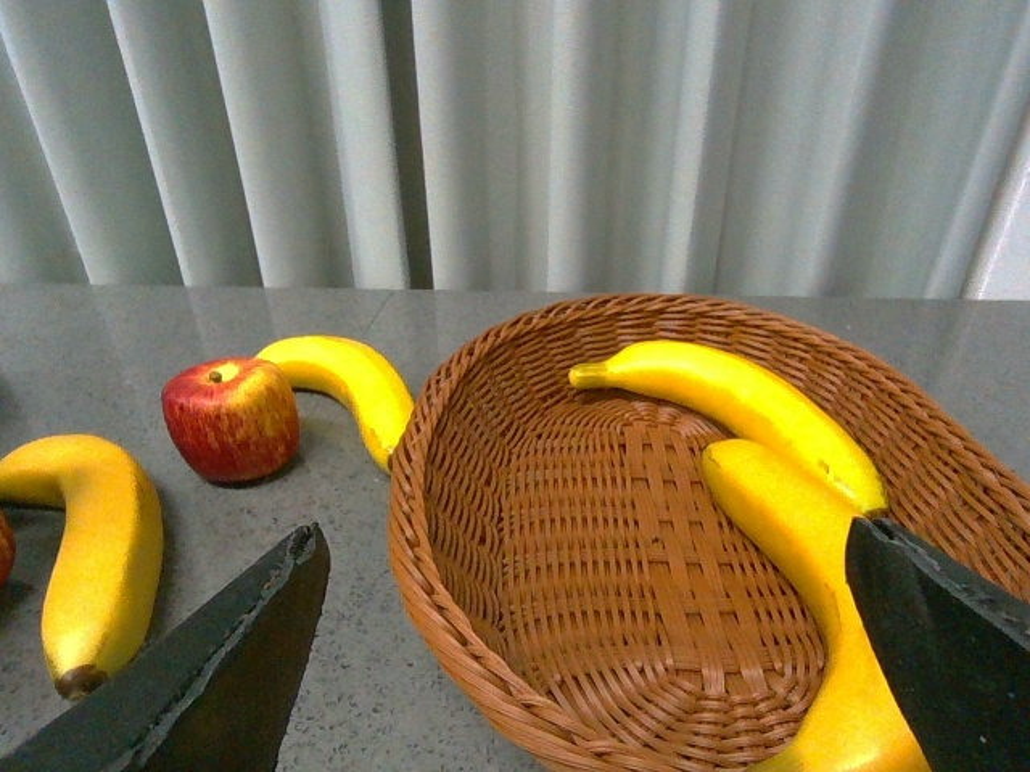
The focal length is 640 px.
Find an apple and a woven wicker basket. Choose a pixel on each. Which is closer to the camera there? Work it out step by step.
Apple: pixel (230, 409), depth ≈ 34.6 cm
Woven wicker basket: pixel (620, 631), depth ≈ 26.8 cm
Compare the depths: 26.8 < 34.6
Closer: woven wicker basket
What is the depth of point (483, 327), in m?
0.565
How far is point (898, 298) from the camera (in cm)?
63.3
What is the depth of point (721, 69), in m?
0.544
